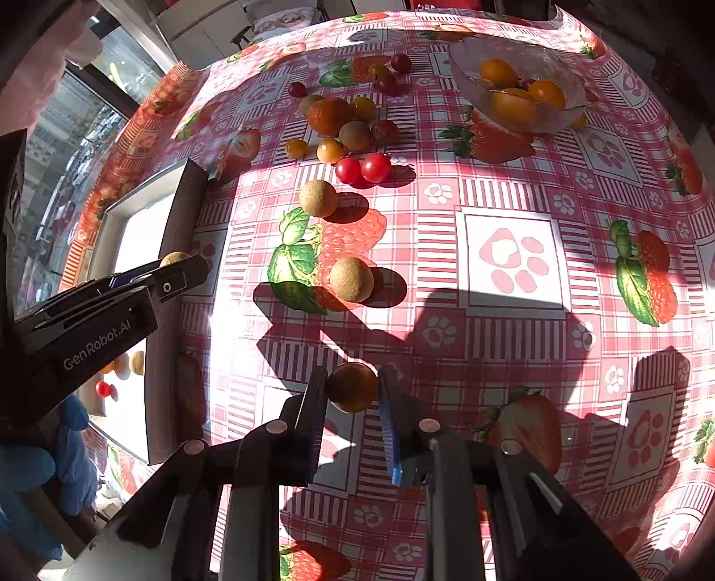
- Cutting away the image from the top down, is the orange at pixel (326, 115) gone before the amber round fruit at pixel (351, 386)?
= yes
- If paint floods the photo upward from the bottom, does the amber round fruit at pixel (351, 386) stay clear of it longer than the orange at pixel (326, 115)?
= no
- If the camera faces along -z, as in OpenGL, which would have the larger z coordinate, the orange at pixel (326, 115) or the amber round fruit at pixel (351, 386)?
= the amber round fruit
